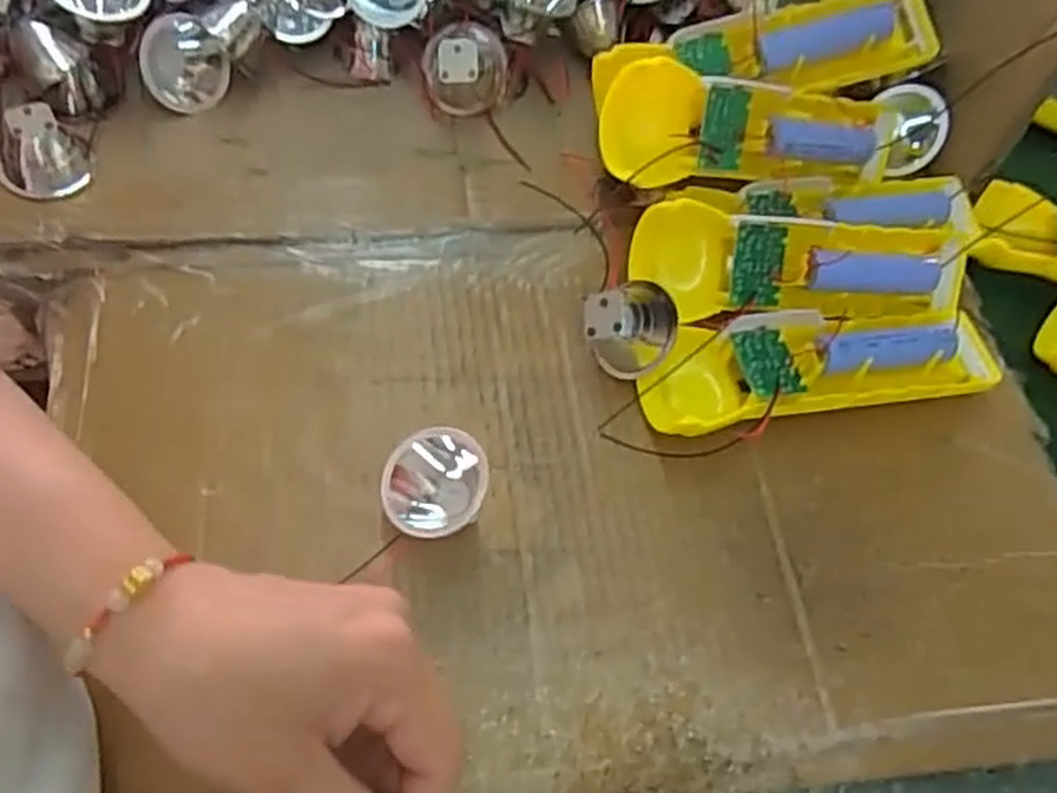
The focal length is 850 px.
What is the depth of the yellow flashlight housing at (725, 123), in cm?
40.0
